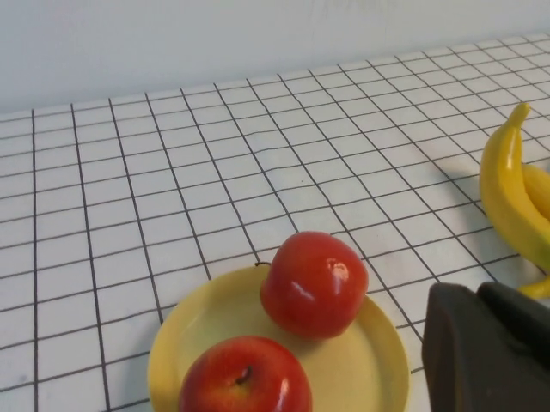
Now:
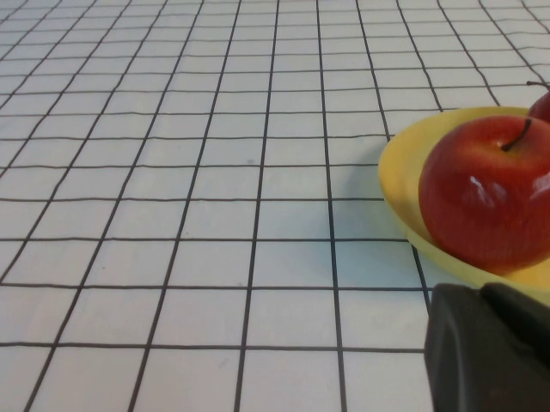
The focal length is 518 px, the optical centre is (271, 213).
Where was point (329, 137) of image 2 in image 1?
[103, 324]
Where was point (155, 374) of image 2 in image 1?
out of view
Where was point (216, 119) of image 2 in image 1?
out of view
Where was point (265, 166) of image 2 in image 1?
[39, 381]
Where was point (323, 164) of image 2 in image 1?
[99, 364]
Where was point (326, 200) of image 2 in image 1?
[106, 411]
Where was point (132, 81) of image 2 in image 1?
out of view
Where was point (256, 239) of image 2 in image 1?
out of view
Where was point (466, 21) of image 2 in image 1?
[219, 142]
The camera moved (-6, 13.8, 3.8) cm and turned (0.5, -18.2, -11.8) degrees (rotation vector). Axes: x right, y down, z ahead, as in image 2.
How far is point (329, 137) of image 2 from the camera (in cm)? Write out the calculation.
In image 1: (103, 324)
Lens distortion: small
Without the rotation = (103, 324) rotated by (-0.5, 18.2, 11.8) degrees = (254, 304)
Shift in y = 304 - 137 = 167 px
Pixels from centre = 304 - 213 = 91 px
Depth = (focal length × move down - pixels from centre × move ahead) / shift = (518 × 13.8 - 91 × 3.8) / 167 = (7148.4 - 345.8) / 167 = 6802.6 / 167 = 40.7 cm
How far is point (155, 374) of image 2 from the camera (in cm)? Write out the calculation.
In image 1: out of view, so can't triangulate
Depth by eye ≈ 25.3 cm
